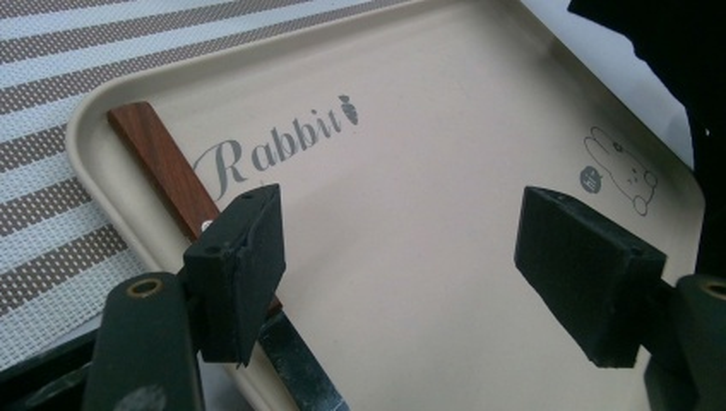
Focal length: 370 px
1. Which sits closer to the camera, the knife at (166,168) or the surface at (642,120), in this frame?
The knife at (166,168).
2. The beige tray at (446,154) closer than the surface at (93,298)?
No.
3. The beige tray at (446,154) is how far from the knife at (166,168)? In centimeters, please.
Around 14.8cm.
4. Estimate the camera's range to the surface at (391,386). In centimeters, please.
Around 14.2cm.
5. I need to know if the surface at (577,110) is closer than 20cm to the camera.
No.
